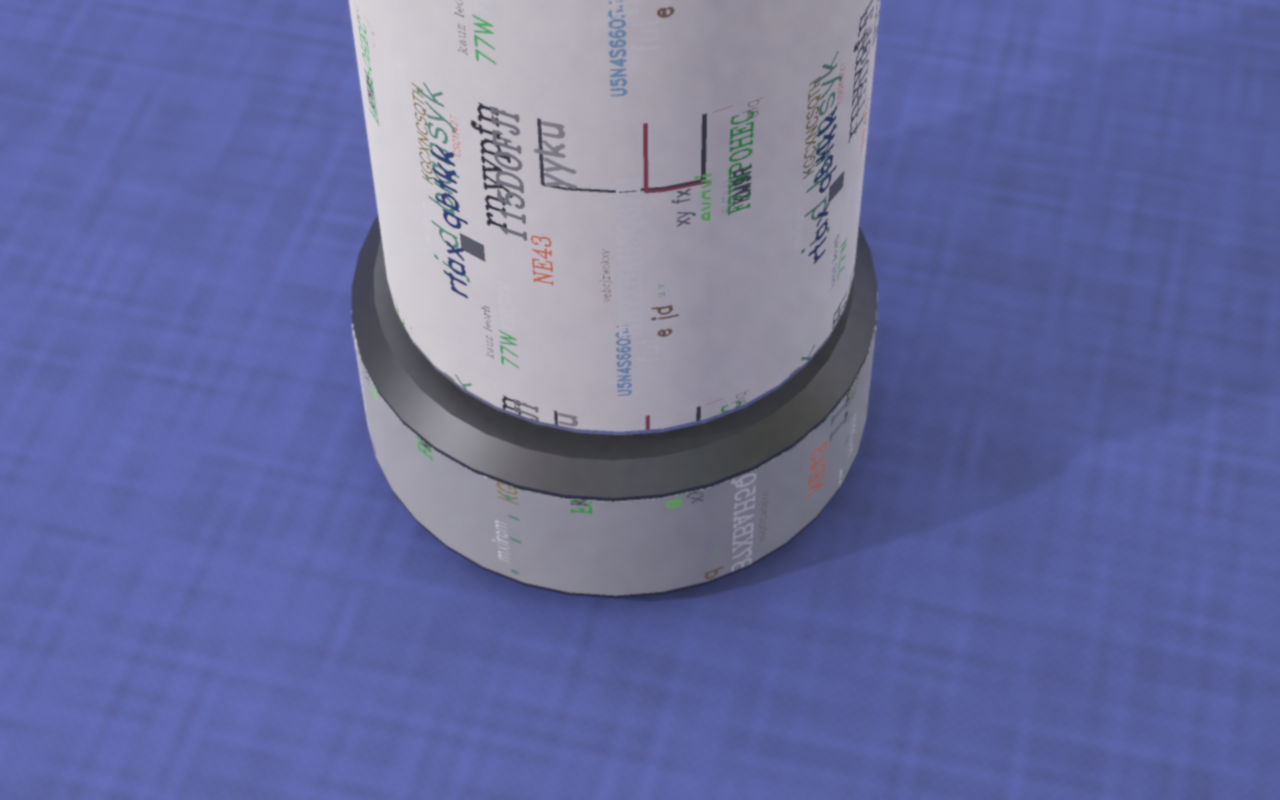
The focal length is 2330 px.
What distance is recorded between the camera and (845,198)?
0.337 m

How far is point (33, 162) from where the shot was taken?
0.438 meters

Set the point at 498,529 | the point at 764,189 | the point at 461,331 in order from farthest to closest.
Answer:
1. the point at 498,529
2. the point at 461,331
3. the point at 764,189

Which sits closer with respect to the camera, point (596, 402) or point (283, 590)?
point (596, 402)

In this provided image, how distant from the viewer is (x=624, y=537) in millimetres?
358

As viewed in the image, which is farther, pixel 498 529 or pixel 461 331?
pixel 498 529

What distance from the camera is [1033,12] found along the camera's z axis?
1.517ft

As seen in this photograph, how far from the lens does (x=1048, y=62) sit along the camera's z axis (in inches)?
17.85

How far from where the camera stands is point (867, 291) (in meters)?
0.373

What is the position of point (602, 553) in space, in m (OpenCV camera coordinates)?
(-0.006, 0.024, 0.361)

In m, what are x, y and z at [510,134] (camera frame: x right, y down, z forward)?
(-0.017, -0.034, 0.302)

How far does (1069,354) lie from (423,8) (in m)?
0.159

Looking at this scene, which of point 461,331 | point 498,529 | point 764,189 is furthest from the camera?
point 498,529

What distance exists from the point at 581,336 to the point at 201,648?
0.088 meters

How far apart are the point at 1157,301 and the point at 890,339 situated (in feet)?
0.160

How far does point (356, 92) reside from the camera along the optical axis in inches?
17.70

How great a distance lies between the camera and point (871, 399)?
40.1cm

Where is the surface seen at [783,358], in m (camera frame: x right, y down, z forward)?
(0.021, -0.006, 0.348)

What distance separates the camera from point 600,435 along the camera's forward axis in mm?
352

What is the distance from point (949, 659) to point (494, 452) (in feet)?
0.262

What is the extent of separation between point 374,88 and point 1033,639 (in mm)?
137

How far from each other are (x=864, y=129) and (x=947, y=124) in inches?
4.37

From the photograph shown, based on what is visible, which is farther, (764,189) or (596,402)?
(596,402)
